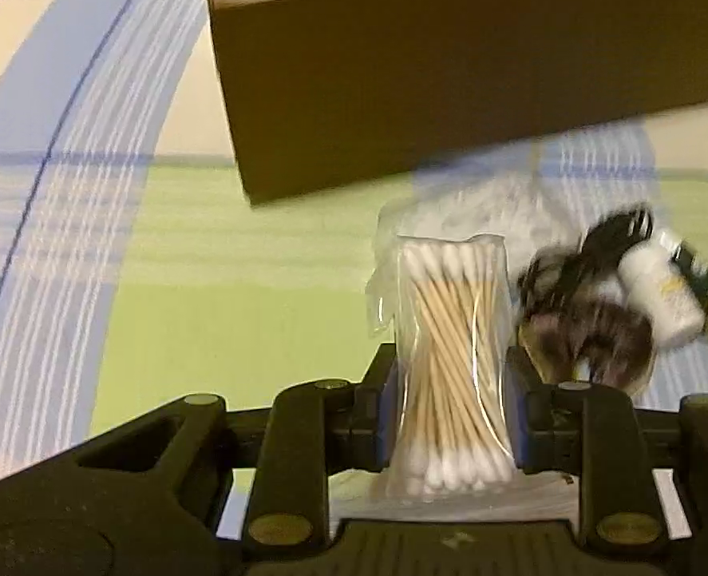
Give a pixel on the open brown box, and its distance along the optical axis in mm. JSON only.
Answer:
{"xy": [492, 90], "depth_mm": 270}

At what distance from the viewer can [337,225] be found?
0.293 metres

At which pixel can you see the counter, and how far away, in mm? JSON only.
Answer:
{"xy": [69, 226], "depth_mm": 293}

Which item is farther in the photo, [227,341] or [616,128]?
[616,128]

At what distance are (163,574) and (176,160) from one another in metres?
0.286

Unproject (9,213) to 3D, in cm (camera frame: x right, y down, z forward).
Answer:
(-19.8, -3.5, 29.7)

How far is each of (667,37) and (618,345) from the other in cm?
17.3

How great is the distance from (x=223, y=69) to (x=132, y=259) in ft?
0.369

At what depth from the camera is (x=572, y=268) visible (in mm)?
241

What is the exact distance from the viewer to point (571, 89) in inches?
11.22

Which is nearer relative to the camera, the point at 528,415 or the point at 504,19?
the point at 528,415

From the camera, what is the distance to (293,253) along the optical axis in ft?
0.938

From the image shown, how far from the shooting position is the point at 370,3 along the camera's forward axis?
0.209 meters

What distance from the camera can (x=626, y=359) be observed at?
0.220 meters

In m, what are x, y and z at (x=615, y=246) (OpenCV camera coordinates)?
(0.121, -0.018, 0.257)

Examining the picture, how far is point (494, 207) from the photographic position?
0.271 meters

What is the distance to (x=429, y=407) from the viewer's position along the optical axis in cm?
13.8

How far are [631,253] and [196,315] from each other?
0.205 metres

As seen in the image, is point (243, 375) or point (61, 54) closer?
point (243, 375)
